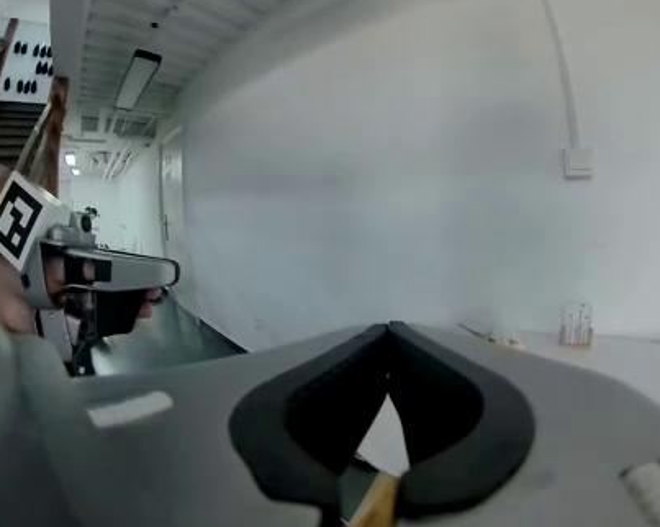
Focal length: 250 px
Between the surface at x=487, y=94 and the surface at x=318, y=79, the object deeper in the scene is the surface at x=318, y=79.
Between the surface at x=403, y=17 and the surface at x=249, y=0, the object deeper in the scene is the surface at x=249, y=0.
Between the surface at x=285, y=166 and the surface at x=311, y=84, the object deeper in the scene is the surface at x=285, y=166.
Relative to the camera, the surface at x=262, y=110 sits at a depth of 132 centimetres.
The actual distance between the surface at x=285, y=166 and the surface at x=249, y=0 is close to 120 centimetres.
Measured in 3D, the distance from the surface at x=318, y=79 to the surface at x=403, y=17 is 50 centimetres.
